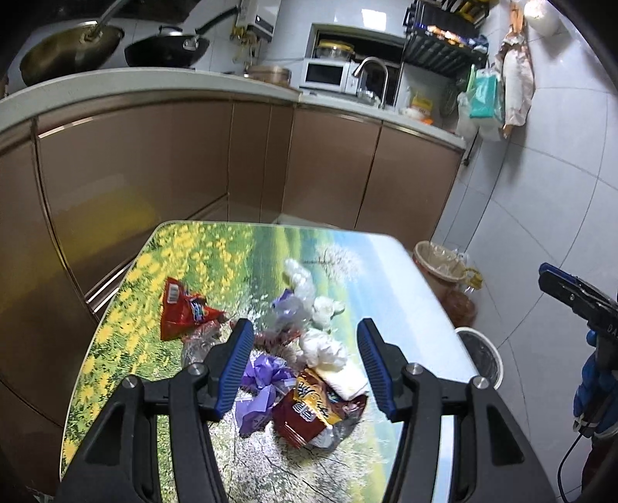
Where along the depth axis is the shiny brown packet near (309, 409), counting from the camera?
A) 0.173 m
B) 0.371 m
A
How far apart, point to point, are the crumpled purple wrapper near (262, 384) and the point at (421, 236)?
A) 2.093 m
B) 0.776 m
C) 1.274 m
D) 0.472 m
C
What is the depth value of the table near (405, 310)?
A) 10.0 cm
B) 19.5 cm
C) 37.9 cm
C
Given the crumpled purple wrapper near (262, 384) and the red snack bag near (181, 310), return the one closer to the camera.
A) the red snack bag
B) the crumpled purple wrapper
B
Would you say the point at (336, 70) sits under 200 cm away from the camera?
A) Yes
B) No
A
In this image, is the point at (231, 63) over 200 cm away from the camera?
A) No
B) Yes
A
